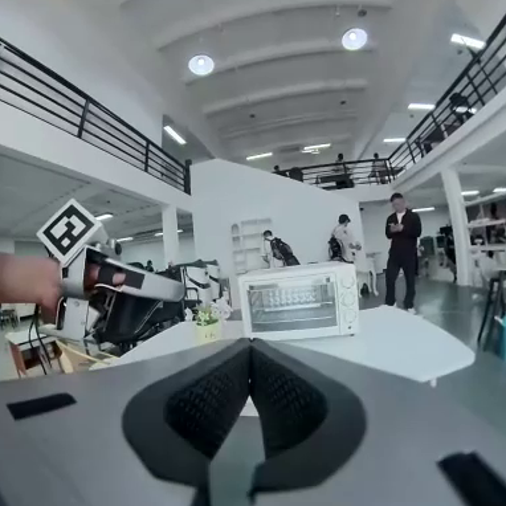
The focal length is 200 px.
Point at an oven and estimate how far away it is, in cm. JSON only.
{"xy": [300, 300], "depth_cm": 83.7}
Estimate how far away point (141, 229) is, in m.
6.222
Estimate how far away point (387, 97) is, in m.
4.198
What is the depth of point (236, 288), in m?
3.898
